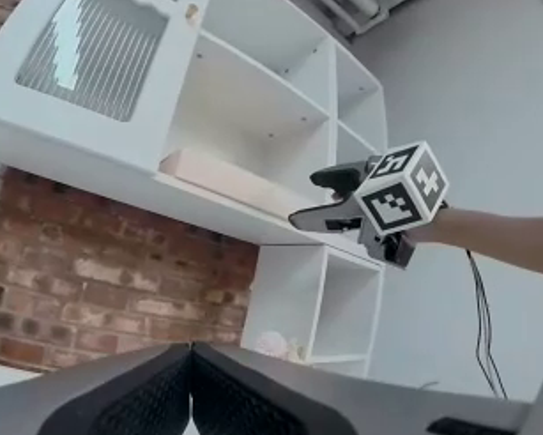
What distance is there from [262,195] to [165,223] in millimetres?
323

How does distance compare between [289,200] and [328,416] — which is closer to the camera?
[328,416]

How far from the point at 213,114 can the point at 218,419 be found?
721 mm

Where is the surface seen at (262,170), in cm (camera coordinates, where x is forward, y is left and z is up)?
(81.2, 2.4, 14.1)

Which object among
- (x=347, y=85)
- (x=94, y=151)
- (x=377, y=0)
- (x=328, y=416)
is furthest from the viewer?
(x=377, y=0)

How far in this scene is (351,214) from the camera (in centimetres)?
35.0

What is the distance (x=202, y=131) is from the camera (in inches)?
26.91

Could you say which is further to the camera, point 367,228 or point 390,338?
point 390,338

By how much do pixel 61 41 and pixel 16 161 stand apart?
249 millimetres

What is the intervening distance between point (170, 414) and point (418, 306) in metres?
1.08

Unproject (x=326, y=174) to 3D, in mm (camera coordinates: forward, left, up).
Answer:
(454, -91, 70)

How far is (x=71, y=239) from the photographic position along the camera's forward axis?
496 mm

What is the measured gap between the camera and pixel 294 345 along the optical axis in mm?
528

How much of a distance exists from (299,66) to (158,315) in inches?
34.13

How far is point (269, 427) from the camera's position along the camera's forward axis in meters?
0.07

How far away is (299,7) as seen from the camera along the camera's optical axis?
1.26 metres

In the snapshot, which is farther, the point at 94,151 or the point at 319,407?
the point at 94,151

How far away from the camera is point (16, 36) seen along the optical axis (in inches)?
8.41

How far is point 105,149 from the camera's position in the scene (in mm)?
298

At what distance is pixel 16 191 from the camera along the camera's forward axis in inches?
16.26

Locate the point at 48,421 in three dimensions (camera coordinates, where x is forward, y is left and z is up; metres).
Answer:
(0.039, 0.048, -0.050)

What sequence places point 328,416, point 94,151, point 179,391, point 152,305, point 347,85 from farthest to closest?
point 347,85, point 152,305, point 94,151, point 179,391, point 328,416

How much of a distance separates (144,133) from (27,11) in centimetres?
27.4
